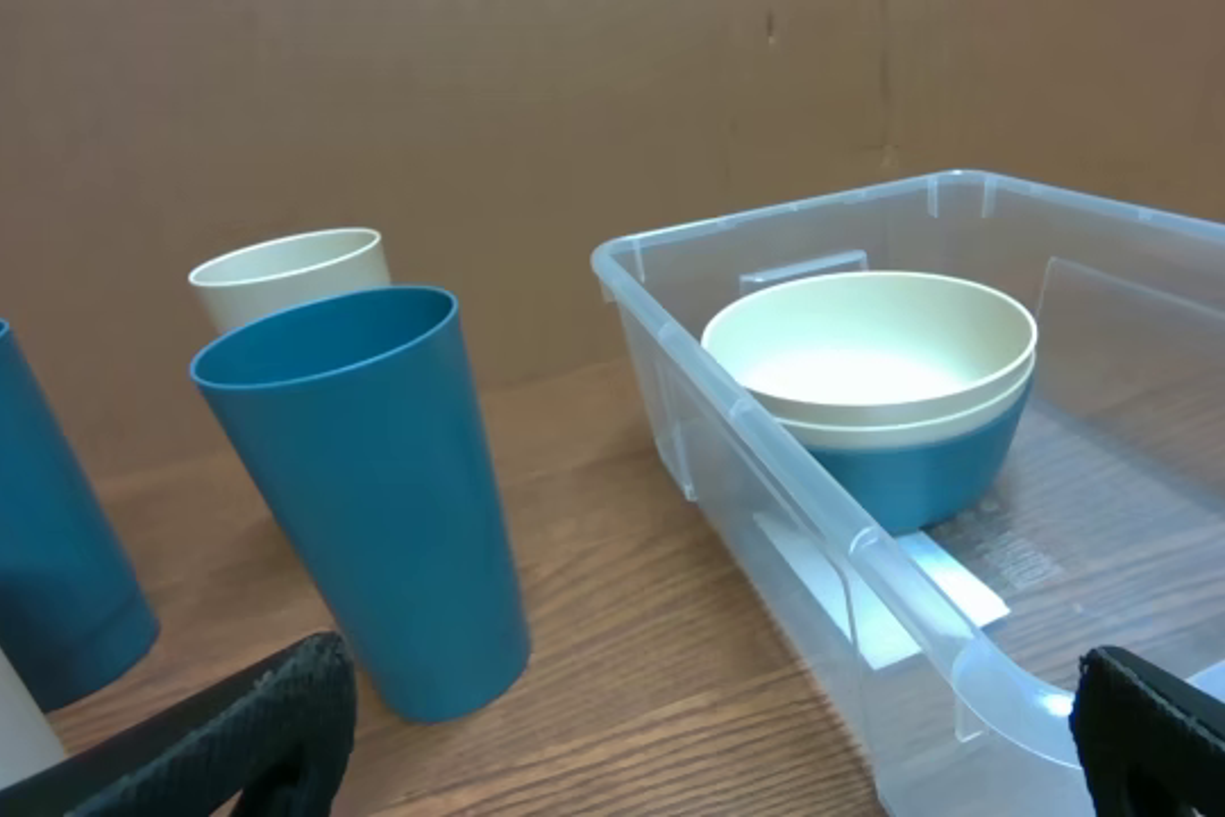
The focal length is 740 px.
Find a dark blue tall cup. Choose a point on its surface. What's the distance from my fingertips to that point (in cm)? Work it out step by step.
Where the fingertips would meet: pixel (712, 672), depth: about 9.5 cm
Dark blue tall cup: pixel (336, 386), depth: about 23.0 cm
Forward = object depth - fingertip depth = 23.0 - 9.5 = 13.5 cm
Right of the fingertips: about -11.9 cm
Down from the fingertips: about -4.1 cm
Distance = sqrt(forward^2 + right^2 + down^2) = sqrt(13.5^2 + (-11.9)^2 + (-4.1)^2) = 18.5 cm
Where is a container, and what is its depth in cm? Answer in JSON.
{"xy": [1198, 529], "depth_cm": 36.0}
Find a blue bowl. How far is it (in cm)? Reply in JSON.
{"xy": [915, 484], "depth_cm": 34.0}
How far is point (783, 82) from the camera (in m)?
0.579
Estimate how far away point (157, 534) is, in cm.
46.6
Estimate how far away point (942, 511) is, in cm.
36.3
